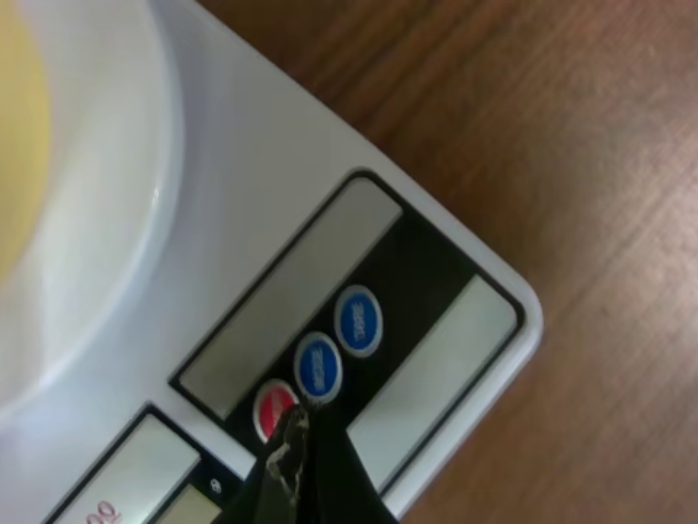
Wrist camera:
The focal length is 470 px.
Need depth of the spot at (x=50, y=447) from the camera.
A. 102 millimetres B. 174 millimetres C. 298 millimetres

A

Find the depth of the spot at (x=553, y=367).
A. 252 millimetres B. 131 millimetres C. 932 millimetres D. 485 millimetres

B

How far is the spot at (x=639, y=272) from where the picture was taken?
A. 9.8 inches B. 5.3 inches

B

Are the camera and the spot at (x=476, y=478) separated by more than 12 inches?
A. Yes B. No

B

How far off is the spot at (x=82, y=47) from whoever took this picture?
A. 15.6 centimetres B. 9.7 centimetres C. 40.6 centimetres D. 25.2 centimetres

B

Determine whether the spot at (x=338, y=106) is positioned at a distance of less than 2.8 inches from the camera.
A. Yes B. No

B

